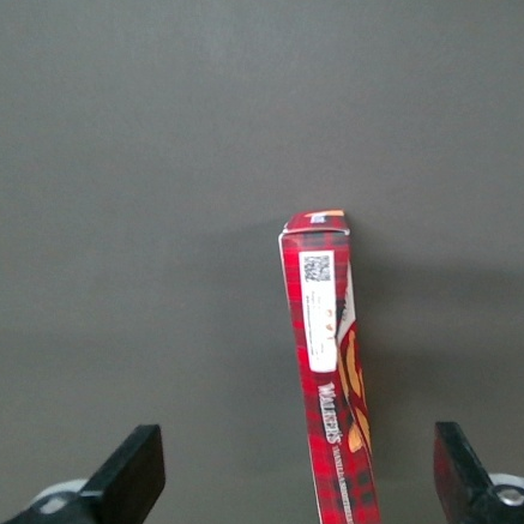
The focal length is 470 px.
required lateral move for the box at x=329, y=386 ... Right.
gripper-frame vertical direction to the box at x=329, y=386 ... Down.
